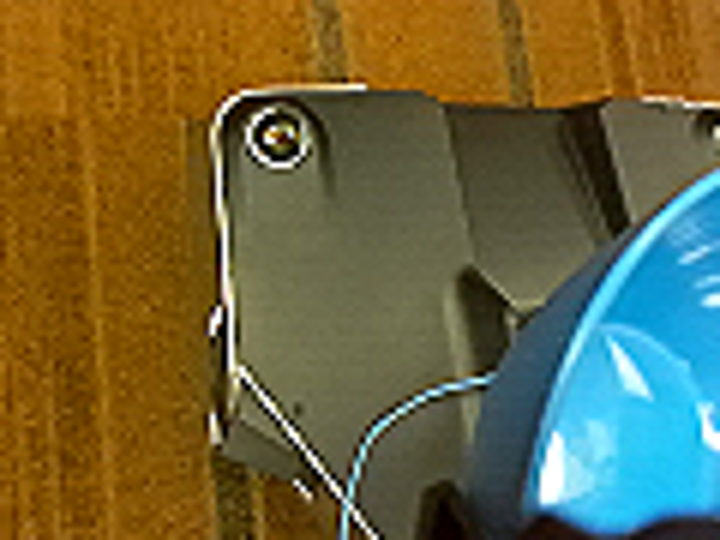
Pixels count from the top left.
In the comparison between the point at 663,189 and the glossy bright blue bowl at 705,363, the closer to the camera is the glossy bright blue bowl at 705,363.
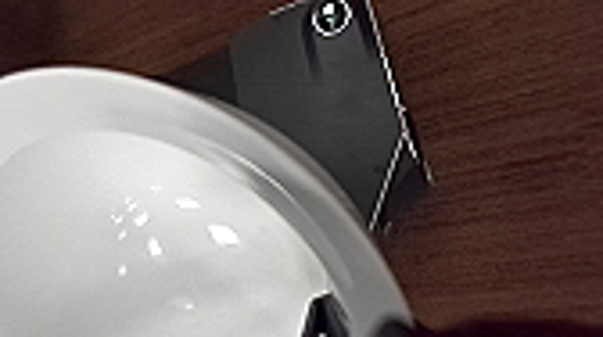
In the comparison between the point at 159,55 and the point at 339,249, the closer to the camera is the point at 339,249.
